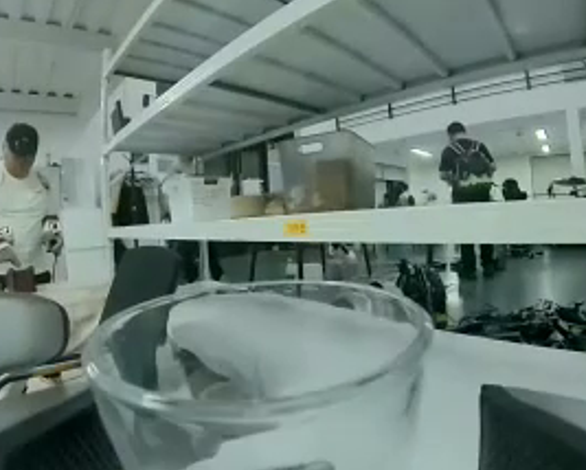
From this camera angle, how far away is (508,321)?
141.5 centimetres

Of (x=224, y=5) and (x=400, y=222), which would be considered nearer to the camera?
(x=400, y=222)

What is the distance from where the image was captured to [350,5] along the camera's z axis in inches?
20.79

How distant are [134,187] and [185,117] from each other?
353.2 centimetres

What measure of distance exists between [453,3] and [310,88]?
0.526 meters

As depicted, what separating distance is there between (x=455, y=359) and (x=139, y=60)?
1.748 meters

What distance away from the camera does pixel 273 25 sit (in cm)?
59.6

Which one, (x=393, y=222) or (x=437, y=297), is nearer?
(x=393, y=222)

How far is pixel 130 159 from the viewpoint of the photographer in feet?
14.098

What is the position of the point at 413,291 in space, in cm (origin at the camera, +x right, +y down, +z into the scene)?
(63.7, 29.8, 168.2)

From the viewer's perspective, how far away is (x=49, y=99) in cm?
369.8

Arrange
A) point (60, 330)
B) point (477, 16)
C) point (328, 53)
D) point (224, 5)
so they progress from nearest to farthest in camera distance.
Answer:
point (60, 330) < point (477, 16) < point (328, 53) < point (224, 5)

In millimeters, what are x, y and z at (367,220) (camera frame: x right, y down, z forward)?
(111, -21, 486)

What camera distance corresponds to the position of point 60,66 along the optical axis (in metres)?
3.039

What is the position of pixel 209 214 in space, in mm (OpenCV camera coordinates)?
(-397, -99, 1549)

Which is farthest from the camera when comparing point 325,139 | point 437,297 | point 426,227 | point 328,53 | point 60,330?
point 437,297

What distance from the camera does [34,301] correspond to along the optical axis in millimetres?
86

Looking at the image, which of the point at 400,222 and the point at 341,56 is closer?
the point at 400,222

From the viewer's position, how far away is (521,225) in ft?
1.103

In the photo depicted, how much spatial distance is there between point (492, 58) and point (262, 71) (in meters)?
0.641

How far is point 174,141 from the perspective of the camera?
1.465 m

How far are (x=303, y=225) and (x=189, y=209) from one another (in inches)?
41.61

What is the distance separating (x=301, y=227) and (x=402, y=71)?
0.625 m
